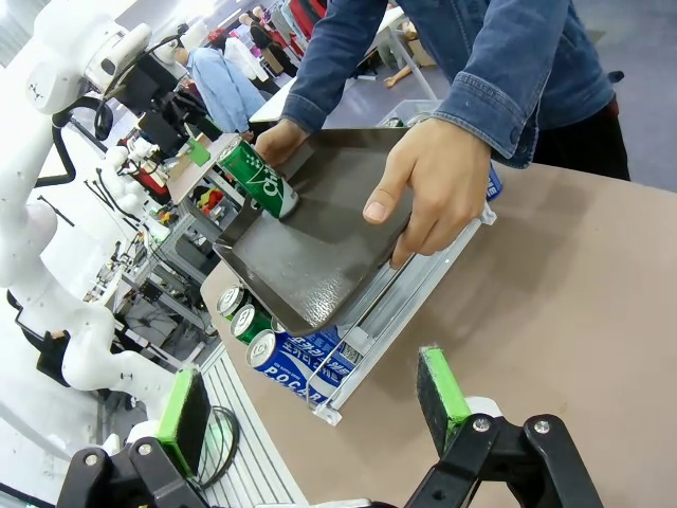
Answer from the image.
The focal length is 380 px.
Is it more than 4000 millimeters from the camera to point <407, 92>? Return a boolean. false
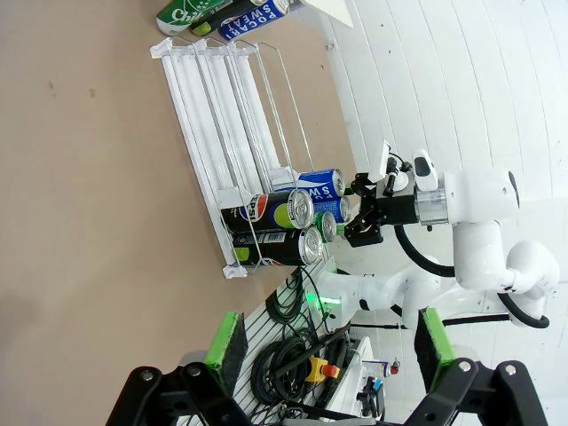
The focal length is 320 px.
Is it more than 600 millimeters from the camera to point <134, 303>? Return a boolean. false
